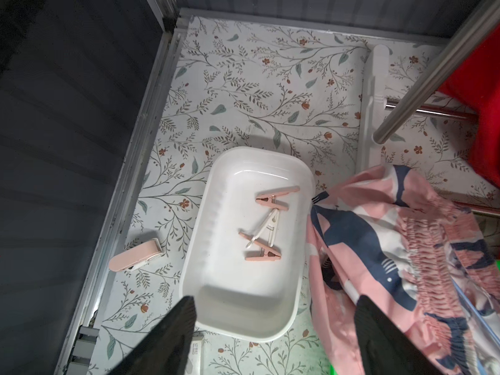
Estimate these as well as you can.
(1) Would the gripper's fingertips need to travel 400 mm or less in a straight line to reach the pink clothespin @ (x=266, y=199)?
Solution: Yes
(2) what move in the camera's directions, left/right, up/down and forward/back, gets the pink clothespin @ (x=266, y=199) to where the white tray @ (x=245, y=294) is? In mm, please.
Solution: 32 to the left / 139 down / 33 back
